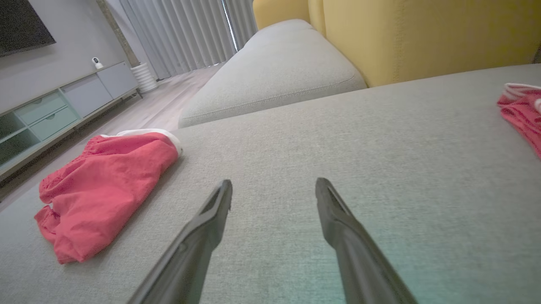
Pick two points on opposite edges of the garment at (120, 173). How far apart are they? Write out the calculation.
Physical span ≈ 17.5 cm
Edge pixels: (45, 238), (168, 133)
Apparent span = sqrt((168 - 45)^2 + (238 - 133)^2) = 162 px
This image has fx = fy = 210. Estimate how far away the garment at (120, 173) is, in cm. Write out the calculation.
Depth = focal length * physical span / apparent span = 210 * 17.5 / 162 = 22.7 cm
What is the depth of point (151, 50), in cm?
338.9
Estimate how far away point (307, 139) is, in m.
0.239
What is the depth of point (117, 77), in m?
2.464
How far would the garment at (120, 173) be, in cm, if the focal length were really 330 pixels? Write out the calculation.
Depth = focal length * physical span / apparent span = 330 * 17.5 / 162 = 35.6 cm
